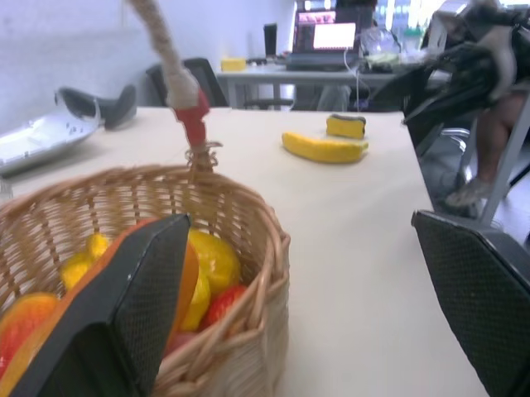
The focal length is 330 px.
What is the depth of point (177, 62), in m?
0.179
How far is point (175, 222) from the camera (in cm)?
9.2
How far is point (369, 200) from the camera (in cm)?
42.4
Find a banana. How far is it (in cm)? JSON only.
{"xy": [323, 150], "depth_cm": 52.2}
